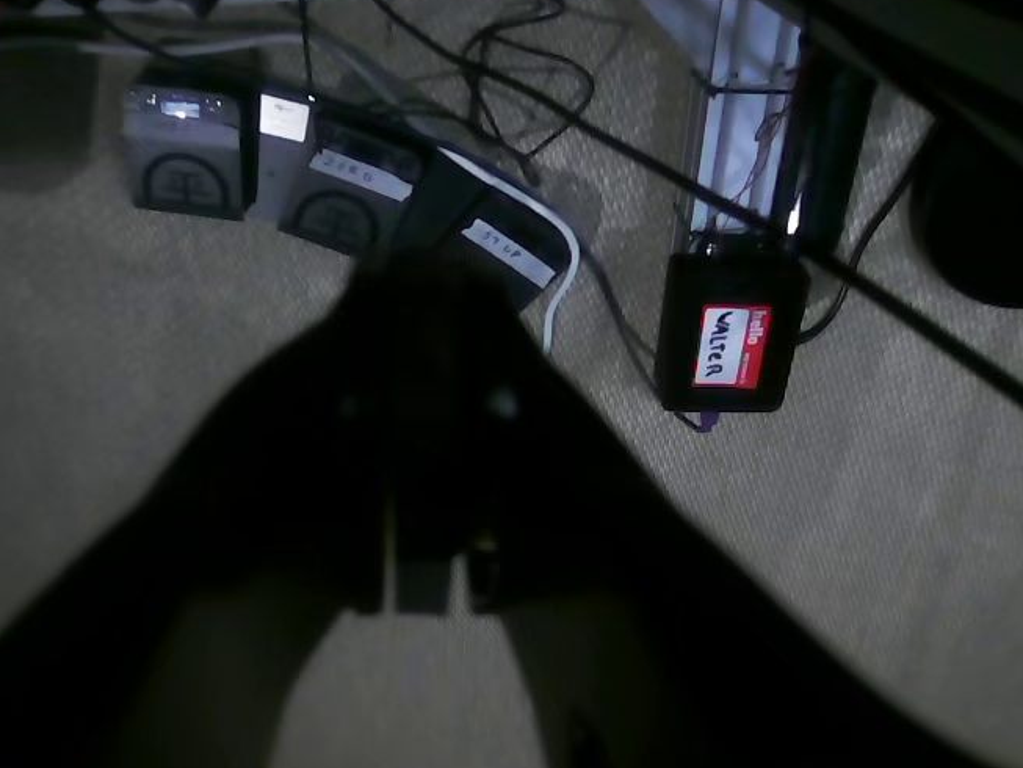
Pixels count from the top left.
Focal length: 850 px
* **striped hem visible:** N
